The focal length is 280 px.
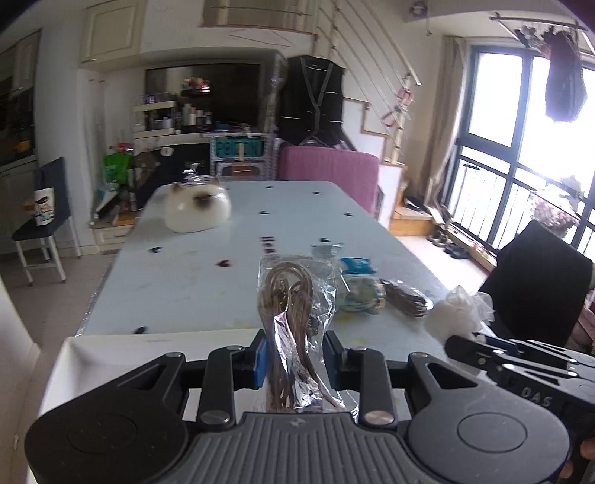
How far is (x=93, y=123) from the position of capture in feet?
4.925

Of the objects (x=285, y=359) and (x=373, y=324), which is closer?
(x=285, y=359)

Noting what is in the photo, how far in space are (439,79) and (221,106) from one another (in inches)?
88.20

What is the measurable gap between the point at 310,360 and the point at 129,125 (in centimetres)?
258.0

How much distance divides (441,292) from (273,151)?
1.654 metres

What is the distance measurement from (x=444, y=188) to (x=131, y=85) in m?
3.221

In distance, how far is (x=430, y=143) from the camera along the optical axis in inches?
99.37

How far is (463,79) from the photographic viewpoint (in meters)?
1.915

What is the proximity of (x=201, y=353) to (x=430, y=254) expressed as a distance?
2450 mm

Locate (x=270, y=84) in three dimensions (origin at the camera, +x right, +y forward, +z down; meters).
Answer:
(-0.188, 1.640, -1.329)

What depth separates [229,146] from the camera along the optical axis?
1745 millimetres

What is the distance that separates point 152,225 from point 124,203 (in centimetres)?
164.1

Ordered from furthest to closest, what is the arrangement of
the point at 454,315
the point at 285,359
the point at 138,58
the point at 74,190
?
the point at 74,190 > the point at 138,58 > the point at 454,315 > the point at 285,359

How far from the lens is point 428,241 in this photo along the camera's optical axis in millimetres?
2579

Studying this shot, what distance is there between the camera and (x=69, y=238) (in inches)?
65.28

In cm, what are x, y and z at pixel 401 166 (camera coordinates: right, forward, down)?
(90.3, 216.4, -90.7)

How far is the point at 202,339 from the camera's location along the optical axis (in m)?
0.314

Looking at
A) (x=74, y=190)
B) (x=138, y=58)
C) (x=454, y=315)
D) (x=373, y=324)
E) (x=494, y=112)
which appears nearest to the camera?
(x=454, y=315)

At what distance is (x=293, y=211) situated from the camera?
0.799m

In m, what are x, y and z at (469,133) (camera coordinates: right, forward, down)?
(1.791, 2.204, -1.429)

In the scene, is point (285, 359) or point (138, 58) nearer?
point (285, 359)

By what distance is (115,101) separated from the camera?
1644 mm

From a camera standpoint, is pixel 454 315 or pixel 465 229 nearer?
pixel 454 315
